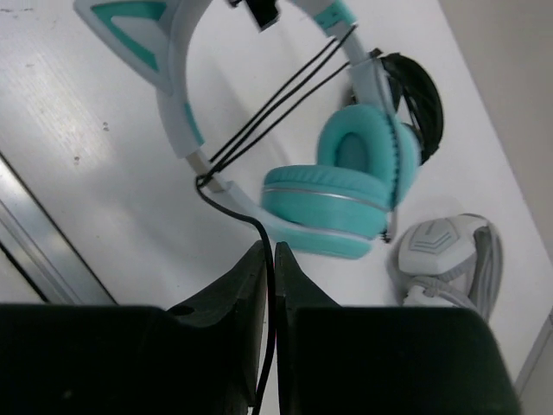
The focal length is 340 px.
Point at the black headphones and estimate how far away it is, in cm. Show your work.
Location: (419, 95)
Edges: (394, 53), (438, 145)
Size in the image = √((438 − 394)² + (145 − 53)²) = 102 px
Physical size ≈ 15.1 cm
Depth = focal length × physical size / size in the image = 340 × 15.1 / 102 = 50.3 cm
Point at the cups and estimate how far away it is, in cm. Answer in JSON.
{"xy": [346, 186], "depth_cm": 21.0}
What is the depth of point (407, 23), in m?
0.56
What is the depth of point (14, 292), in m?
0.28
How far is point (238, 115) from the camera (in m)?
0.40
